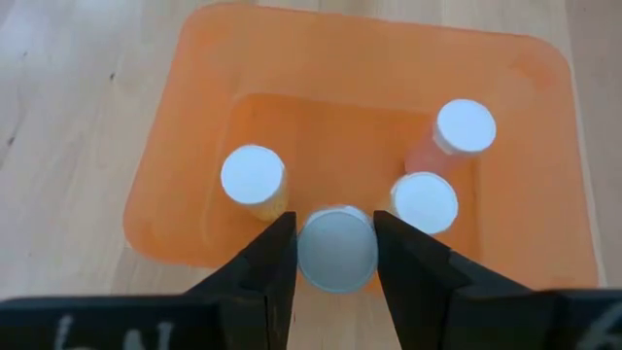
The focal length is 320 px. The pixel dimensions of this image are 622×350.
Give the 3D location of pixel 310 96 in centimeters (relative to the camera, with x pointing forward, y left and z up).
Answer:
(21.3, 0.0, 5.4)

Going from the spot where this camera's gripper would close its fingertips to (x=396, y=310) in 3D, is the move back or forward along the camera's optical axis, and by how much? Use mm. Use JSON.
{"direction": "back", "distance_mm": 23}

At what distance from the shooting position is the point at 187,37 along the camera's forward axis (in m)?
0.229

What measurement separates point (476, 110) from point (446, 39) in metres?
0.118

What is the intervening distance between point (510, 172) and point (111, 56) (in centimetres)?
28.3

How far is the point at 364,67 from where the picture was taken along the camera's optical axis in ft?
0.724

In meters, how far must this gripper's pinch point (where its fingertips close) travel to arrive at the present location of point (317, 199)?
0.083

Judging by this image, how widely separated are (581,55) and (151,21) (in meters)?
0.315

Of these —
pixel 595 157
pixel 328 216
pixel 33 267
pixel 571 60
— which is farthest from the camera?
pixel 571 60

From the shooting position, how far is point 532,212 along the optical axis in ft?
0.618

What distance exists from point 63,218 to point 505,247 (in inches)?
10.40

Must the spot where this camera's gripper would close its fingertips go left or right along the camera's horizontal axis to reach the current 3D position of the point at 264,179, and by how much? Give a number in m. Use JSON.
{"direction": "left", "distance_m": 0.029}

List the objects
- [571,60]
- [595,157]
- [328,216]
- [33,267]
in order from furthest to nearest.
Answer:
1. [571,60]
2. [595,157]
3. [33,267]
4. [328,216]

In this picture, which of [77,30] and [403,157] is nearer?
[403,157]

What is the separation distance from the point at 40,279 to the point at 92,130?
94 millimetres

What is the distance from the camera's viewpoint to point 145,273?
17.9cm

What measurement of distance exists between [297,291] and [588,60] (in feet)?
0.843

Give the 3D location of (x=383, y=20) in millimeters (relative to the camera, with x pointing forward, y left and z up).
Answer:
(233, -55, 116)

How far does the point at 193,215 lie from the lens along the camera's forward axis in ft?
0.620

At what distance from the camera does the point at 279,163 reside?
5.02 inches

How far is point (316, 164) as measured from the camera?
0.652 feet

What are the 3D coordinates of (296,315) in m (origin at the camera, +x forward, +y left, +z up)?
(0.173, 0.007, -0.076)

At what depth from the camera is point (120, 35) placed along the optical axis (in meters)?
0.229

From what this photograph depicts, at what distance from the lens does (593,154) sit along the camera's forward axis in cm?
20.1

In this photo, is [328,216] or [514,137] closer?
[328,216]

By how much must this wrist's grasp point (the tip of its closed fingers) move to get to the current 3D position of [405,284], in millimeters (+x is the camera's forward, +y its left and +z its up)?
(-30, -14, -9)
